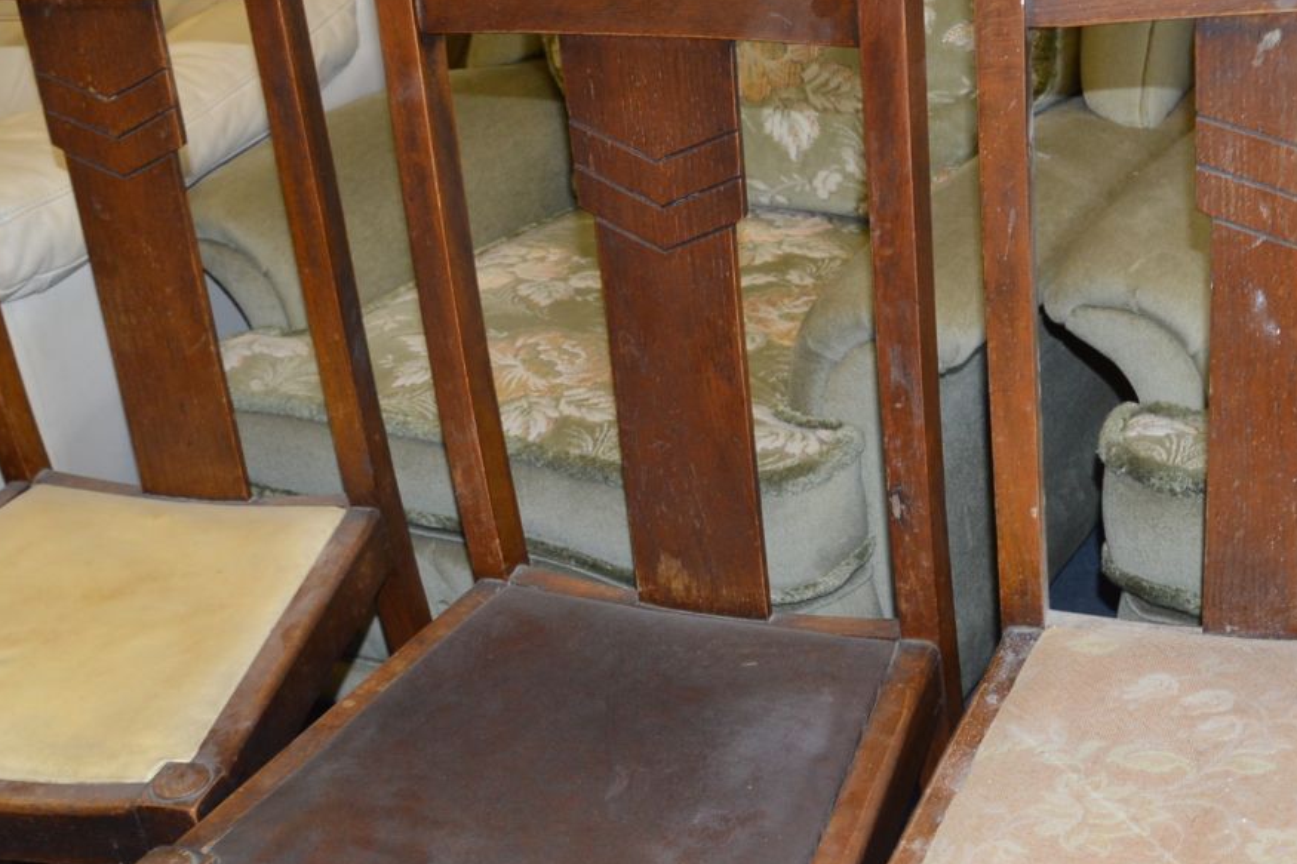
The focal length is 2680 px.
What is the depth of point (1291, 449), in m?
1.655
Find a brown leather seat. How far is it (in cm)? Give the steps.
Pixel: (575, 792)
Edge pixels: (217, 860), (860, 740)
Size in the image = √((860 - 217)² + (860 - 740)²) = 654 px
Actual size ≈ 41.0 cm
Distance from the camera = focal length × actual size / size in the image = 2680 × 41.0 / 654 = 168.0 cm
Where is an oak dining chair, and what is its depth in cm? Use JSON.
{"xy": [1296, 749], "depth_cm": 159.1}
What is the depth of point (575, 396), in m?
2.182
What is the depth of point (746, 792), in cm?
165.2
